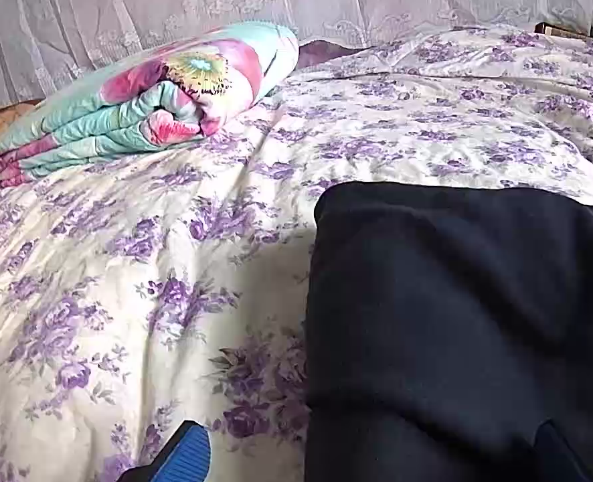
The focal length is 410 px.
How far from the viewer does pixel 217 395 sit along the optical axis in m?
0.167

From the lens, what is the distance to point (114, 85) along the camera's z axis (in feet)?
1.504

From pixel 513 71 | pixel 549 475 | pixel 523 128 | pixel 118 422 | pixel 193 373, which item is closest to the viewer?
pixel 549 475

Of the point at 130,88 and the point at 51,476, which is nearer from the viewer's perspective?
the point at 51,476

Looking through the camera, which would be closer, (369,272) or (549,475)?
(549,475)

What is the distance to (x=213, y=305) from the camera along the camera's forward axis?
217 mm

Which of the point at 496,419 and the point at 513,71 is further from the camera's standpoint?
the point at 513,71

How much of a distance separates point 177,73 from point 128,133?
0.094 metres

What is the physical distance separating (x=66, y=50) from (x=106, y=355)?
3.060 ft

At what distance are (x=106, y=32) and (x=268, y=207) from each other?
0.788 meters

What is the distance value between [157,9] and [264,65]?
1.275 ft

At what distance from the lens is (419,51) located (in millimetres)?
654

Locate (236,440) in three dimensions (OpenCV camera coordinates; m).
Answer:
(-0.026, 0.076, 0.146)

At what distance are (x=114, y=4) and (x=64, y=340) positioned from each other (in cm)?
85.5

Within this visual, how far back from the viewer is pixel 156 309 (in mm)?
219

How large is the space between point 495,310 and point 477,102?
0.526 meters

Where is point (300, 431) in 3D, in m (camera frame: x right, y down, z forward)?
(0.000, 0.072, 0.146)

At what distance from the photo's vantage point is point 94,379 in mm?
172

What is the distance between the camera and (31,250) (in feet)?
1.030

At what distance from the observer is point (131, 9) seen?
0.754 meters

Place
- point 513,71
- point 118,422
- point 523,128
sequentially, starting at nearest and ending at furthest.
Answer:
point 118,422
point 523,128
point 513,71

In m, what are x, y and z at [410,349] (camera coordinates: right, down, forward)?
(0.036, 0.034, 0.123)

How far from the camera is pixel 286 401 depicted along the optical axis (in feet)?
0.520
